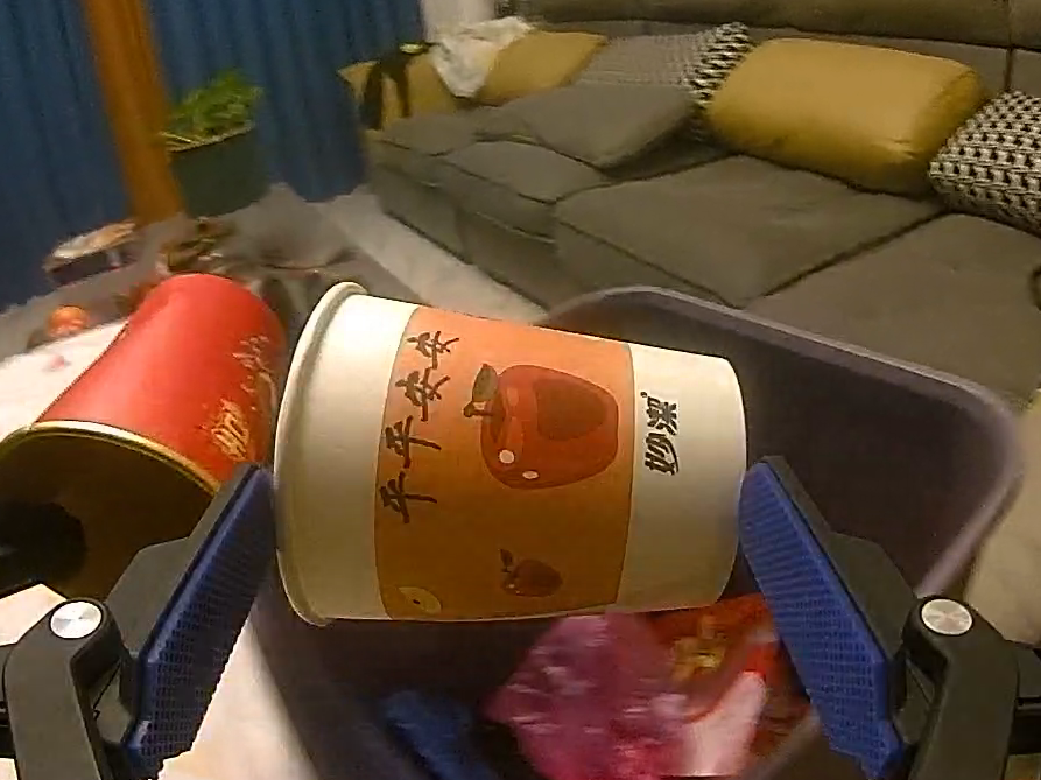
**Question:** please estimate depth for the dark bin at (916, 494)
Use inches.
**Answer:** 9.0 inches

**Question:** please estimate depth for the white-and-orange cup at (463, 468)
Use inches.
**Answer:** 4.4 inches

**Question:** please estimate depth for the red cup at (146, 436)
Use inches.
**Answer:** 5.0 inches

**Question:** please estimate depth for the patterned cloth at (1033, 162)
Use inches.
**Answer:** 38.0 inches

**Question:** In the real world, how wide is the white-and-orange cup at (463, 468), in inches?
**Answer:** 2.1 inches

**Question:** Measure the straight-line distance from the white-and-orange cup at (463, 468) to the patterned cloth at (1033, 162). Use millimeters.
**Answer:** 1261 millimeters

